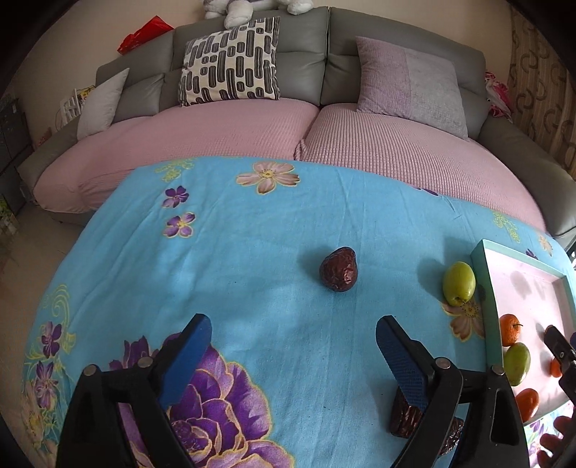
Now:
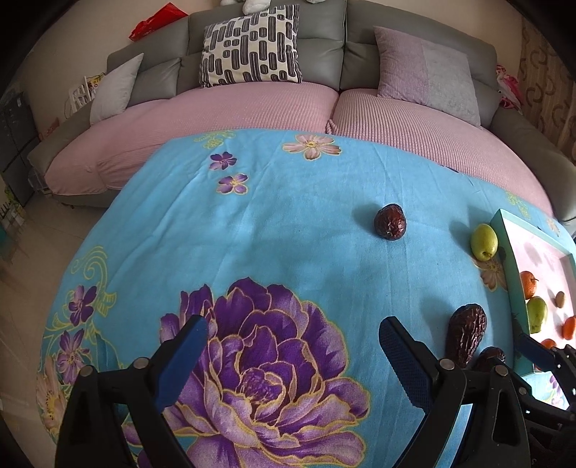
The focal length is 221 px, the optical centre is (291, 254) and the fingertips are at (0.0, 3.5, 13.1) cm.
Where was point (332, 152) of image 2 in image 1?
[289, 182]
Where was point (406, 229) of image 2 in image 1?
[357, 277]
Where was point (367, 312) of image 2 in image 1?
[296, 378]
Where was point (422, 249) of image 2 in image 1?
[378, 299]
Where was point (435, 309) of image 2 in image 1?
[382, 372]
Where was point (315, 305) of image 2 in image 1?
[242, 367]
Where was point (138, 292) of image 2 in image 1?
[92, 336]
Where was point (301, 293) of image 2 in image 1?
[227, 354]
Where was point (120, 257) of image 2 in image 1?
[79, 298]
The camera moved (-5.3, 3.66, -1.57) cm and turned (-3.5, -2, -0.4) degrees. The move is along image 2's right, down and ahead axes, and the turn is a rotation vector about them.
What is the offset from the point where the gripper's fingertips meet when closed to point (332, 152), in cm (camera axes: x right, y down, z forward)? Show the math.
Match in image 1: (289, 182)
Lens distortion: too large to triangulate
Depth ≈ 30.1 cm
Right of the camera ≈ 6.0 cm
Down from the camera ≈ -15.2 cm
From the fingertips = (right, down, depth) - fingertips = (6.0, -15.2, 30.1) - (0.0, 3.5, 13.1) = (6.0, -18.7, 17.0) cm
Is that point where the fingertips would close? no
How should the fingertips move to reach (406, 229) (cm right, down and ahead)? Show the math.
Match in image 1: (357, 277)
Lens distortion: too large to triangulate
Depth ≈ 20.6 cm
Right of the camera ≈ 11.8 cm
Down from the camera ≈ -2.6 cm
From the fingertips = (right, down, depth) - fingertips = (11.8, -2.6, 20.6) - (0.0, 3.5, 13.1) = (11.8, -6.1, 7.5) cm
Is that point where the fingertips would close? no
